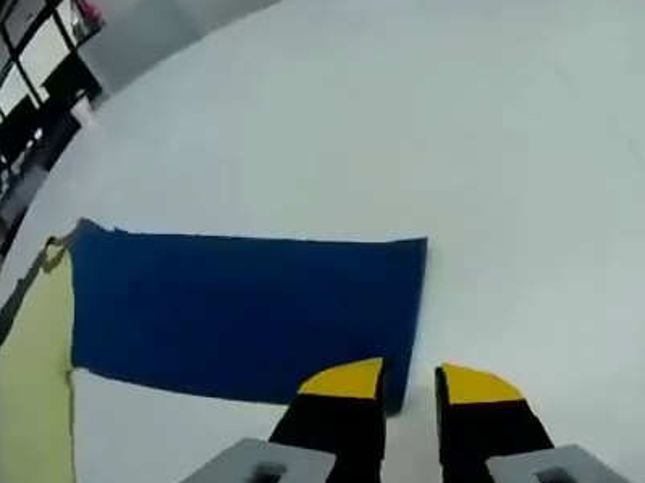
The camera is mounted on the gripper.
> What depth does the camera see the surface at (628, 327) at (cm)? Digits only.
10.3
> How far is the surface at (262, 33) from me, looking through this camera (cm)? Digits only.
57.2
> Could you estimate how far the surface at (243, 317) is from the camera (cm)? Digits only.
19.6
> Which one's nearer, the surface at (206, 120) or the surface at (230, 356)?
surface at (230, 356)
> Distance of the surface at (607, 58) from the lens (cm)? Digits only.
19.5
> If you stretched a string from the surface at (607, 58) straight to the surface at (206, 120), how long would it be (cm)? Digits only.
44.7
